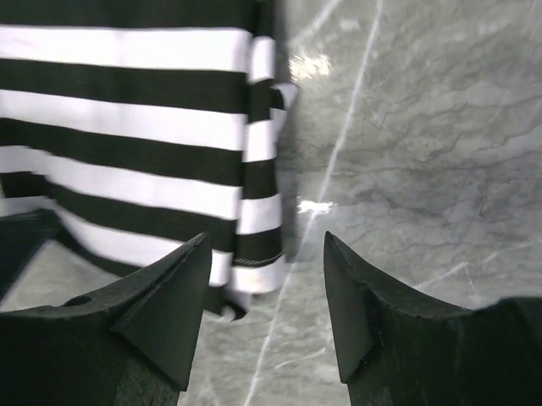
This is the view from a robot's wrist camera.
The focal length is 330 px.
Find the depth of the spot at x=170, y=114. That's 17.7 centimetres.
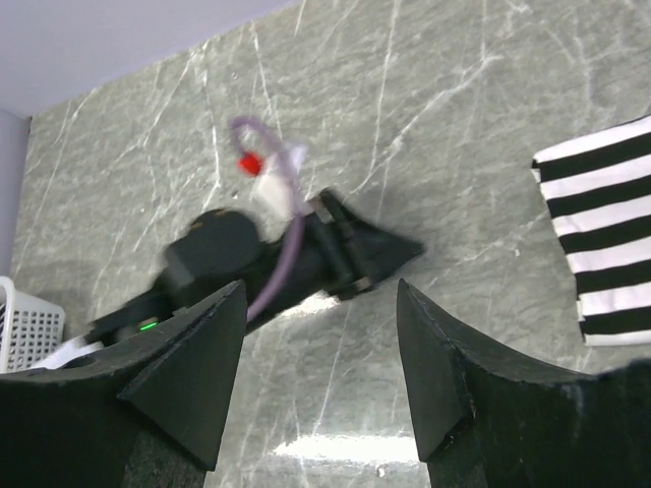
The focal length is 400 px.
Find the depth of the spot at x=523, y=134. That's 42.3 centimetres.
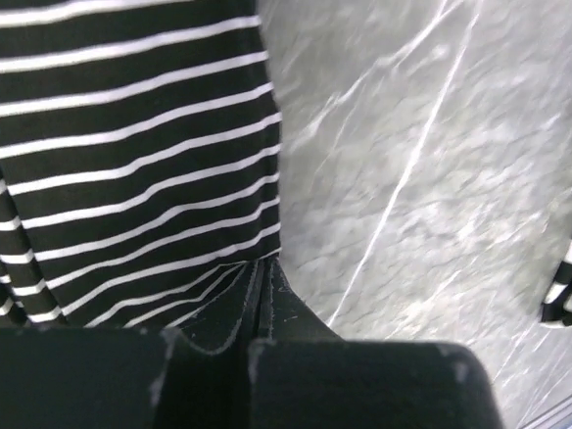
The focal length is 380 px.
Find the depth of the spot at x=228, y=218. That's 13.8 centimetres.
